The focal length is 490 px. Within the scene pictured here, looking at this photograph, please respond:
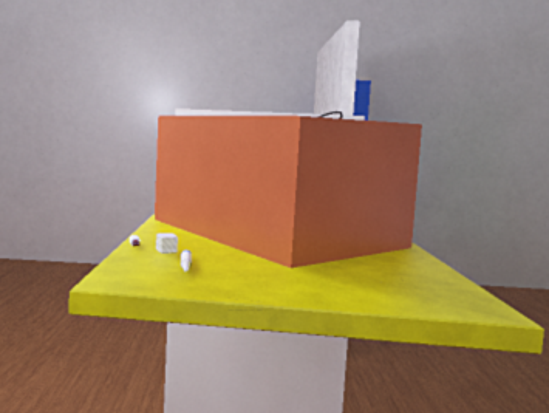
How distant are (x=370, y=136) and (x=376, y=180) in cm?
7.4

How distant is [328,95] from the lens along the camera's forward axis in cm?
259.5

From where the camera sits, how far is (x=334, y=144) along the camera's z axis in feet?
2.503

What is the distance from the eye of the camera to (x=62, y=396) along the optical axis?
6.144 feet

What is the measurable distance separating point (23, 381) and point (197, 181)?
157.0 cm

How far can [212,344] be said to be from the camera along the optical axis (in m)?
1.535

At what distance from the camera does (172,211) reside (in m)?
0.967

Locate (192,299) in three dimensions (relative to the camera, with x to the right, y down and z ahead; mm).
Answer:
(-94, 107, 568)

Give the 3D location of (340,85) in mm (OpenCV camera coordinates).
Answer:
(294, -545, 2276)

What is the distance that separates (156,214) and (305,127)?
434 mm

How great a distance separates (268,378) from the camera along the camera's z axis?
1.561 meters

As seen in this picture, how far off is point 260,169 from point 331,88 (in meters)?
1.844

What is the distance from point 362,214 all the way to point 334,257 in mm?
88

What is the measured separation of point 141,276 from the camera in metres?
0.634

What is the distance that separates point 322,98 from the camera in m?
2.795

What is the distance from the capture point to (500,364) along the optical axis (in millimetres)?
2658

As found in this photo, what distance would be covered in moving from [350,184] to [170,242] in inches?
11.56

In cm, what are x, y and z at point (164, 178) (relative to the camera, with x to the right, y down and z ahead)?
(-22.2, -5.6, 98.3)
